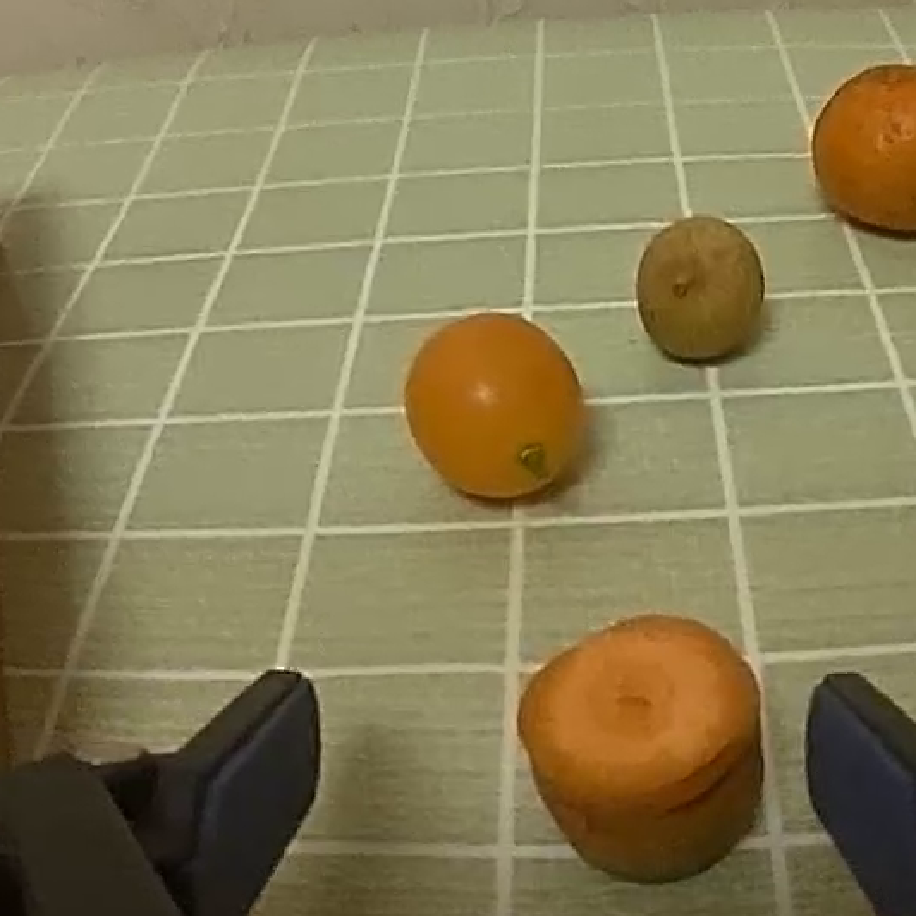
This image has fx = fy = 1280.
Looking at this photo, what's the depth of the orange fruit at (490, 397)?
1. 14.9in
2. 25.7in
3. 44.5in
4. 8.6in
4.
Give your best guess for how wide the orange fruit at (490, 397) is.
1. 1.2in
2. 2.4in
1.
